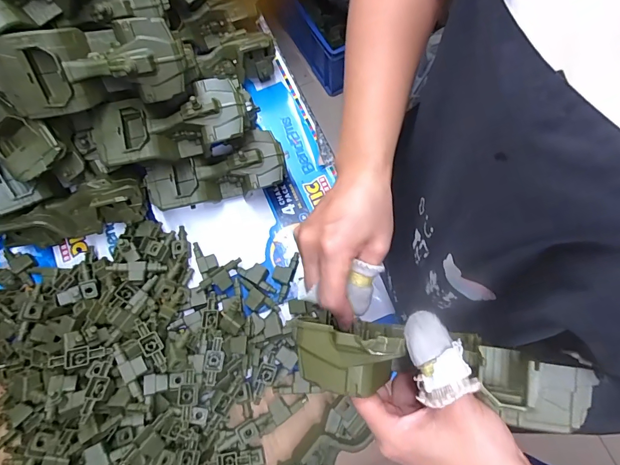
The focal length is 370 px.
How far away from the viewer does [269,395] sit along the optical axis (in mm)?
462

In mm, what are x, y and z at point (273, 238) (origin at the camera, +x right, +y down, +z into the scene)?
(-51, 9, 520)

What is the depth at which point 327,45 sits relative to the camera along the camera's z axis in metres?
1.209

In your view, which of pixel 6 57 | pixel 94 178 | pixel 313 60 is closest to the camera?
pixel 6 57

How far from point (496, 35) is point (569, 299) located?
5.26 inches

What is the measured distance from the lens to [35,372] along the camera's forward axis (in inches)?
16.21

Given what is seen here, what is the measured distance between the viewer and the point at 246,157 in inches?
18.40

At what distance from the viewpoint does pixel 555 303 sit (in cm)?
17.9

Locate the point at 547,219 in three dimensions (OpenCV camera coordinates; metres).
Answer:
(0.108, -0.006, 0.168)

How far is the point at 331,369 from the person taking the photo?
0.776 feet

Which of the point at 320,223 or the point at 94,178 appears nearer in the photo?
the point at 320,223

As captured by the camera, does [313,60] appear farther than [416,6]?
Yes

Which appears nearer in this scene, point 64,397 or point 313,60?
point 64,397

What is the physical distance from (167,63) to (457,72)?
29.9 cm

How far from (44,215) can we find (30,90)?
0.163 meters

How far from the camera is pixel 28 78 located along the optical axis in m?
0.367

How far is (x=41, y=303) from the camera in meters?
0.450

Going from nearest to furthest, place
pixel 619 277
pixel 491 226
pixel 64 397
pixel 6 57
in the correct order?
pixel 619 277, pixel 491 226, pixel 6 57, pixel 64 397

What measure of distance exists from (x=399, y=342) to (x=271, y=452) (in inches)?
12.32

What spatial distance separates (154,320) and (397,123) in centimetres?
34.5

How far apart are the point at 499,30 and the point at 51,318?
54.2cm

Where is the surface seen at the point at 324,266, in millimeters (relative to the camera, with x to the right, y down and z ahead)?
(10, 23, 251)

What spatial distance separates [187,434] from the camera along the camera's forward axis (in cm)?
40.3
